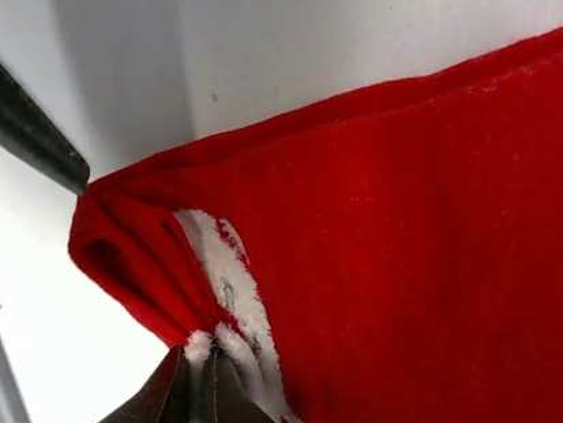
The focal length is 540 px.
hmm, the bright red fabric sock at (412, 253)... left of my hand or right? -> right
